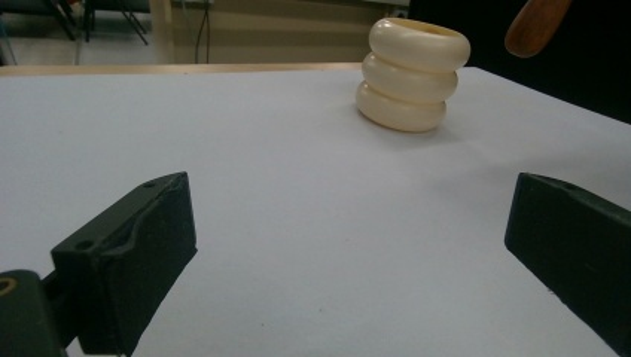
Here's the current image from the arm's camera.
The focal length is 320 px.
The depth gap between point (381, 319) and the farther point (335, 127) is 0.176 m.
In the comparison between point (206, 14) and point (381, 88), the closer to the camera is point (381, 88).
The image puts point (151, 33) at a depth of 2.888 m.
Between point (37, 57) and point (557, 219), the one more in the foreground is point (557, 219).
Measured point to point, point (557, 219) and point (151, 33) are 3.467 m apart.
